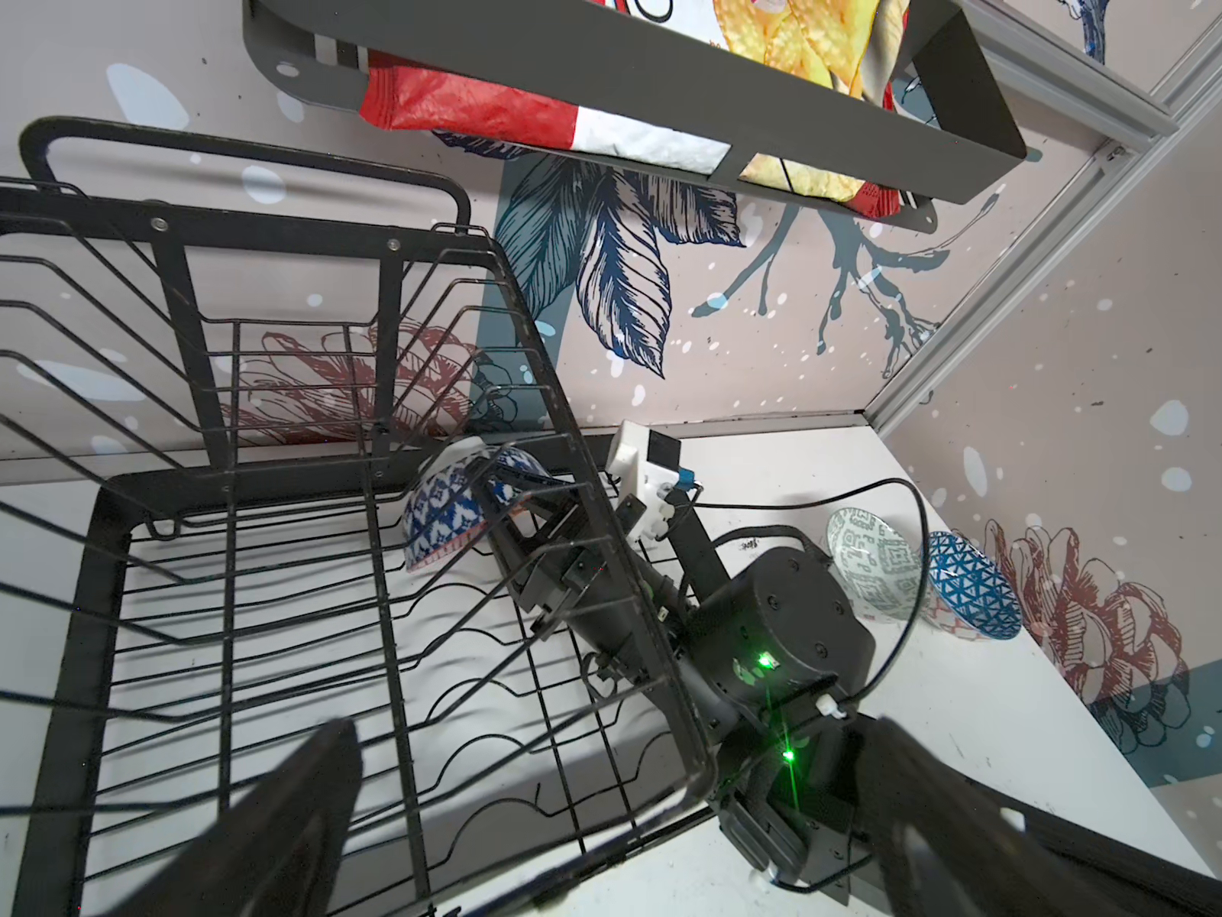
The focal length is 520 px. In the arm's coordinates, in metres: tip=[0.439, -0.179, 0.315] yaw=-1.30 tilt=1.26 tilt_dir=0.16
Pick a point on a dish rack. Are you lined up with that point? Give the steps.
Dish rack: pixel (138, 613)
Going straight down, the gripper lands at: (436, 910)
Gap right in the image ≈ -0.209 m
Gap up in the image ≈ 0.129 m
Image right, in the arm's axes = (cos(yaw), sin(yaw)) = (cos(-1.30), sin(-1.30)) = (0.267, -0.964)
Image up, in the arm's axes = (-sin(yaw), cos(yaw)) = (0.964, 0.267)
Move = gap right * image right + gap up * image up = -0.209 * (0.267, -0.964) + 0.129 * (0.964, 0.267) = (0.069, 0.236) m
New position = tip + move = (0.439, -0.179) + (0.069, 0.236) = (0.508, 0.057) m
Distance to move = sqrt(0.069^2 + 0.236^2) = 0.246 m
Lined up (within 0.02 m)? 0.246 >= 0.02, so no
